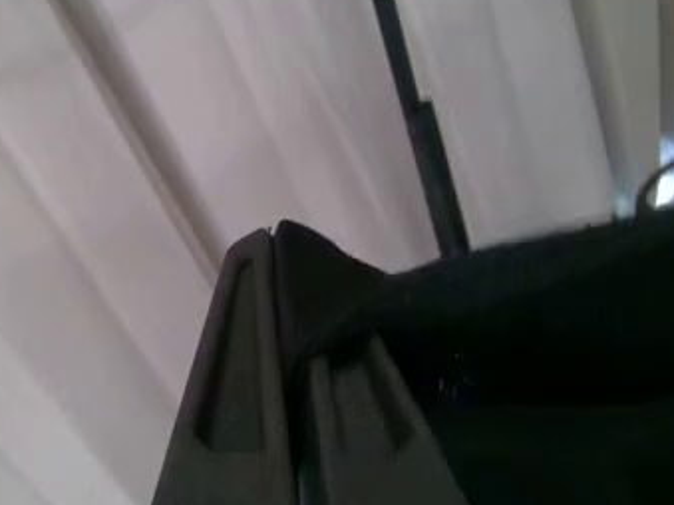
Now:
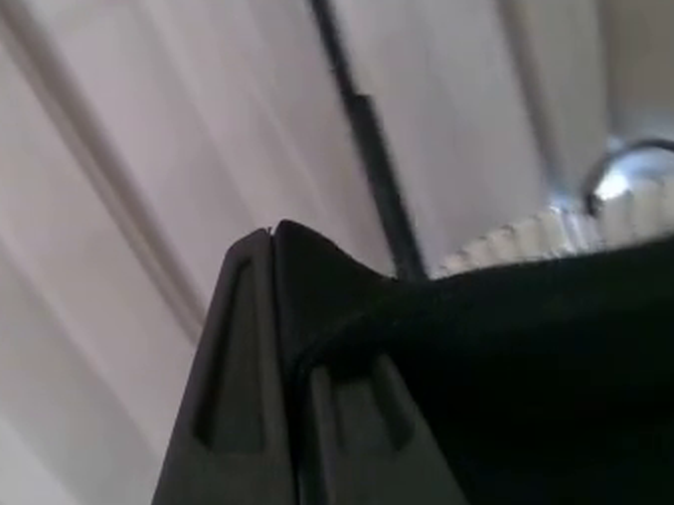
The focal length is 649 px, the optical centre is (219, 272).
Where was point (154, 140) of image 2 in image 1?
[208, 133]
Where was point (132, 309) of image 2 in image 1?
[180, 297]
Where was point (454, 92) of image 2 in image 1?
[507, 92]
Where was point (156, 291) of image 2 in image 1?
[203, 281]
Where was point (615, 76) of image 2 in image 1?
[672, 78]
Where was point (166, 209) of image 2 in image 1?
[217, 201]
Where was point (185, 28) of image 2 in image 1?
[244, 24]
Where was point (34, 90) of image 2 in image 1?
[96, 82]
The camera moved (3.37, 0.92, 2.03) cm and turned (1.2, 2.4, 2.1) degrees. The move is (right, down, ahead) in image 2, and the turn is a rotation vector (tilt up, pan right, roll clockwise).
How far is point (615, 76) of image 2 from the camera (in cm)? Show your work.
Same point in image 1: (672, 78)
Lens distortion: too large to triangulate
Estimated depth ≈ 146.8 cm
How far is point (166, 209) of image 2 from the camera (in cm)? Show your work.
Same point in image 1: (217, 201)
Lens distortion: small
Without the rotation = (217, 201) rotated by (-1.2, -2.4, -2.1) degrees = (187, 215)
Parallax in x = 187 − 166 = 21 px
Pixels from centre = 187 − 219 = -32 px
Depth = (focal length × move right − pixels from centre × move ahead) ÷ parallax = (649 × 3.37 − (-32) × 2.03) ÷ 21 = (2187.13 − (-64.96)) ÷ 21 = 2252.09 ÷ 21 = 107.2 cm
